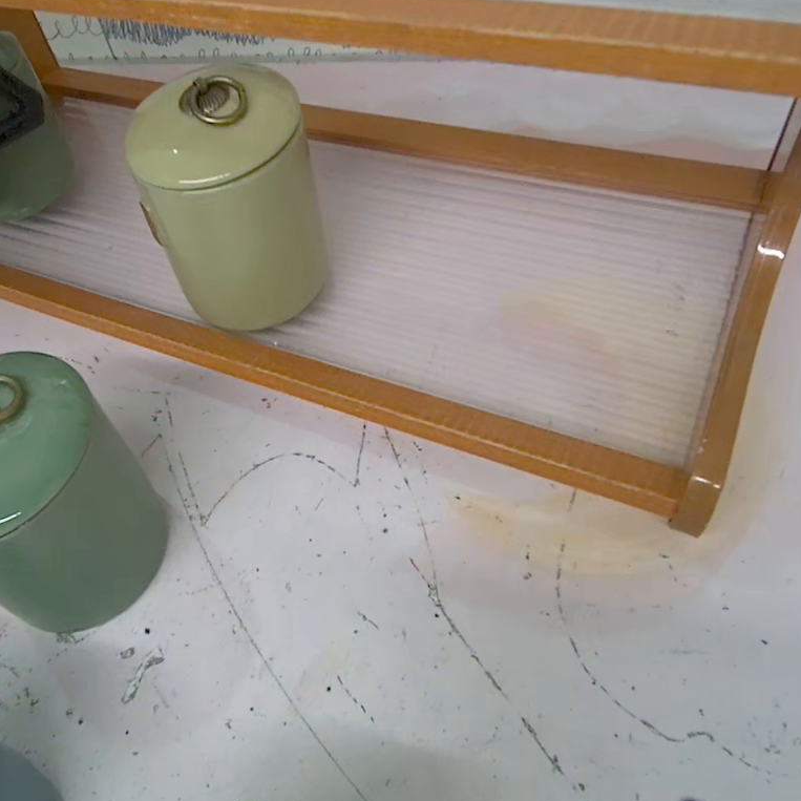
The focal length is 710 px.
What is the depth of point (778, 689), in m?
0.25
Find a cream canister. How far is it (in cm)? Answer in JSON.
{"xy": [229, 189], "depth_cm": 28.9}
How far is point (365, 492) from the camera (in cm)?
31.6
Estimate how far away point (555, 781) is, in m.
0.24
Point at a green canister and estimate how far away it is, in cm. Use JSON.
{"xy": [19, 150], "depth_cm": 40.8}
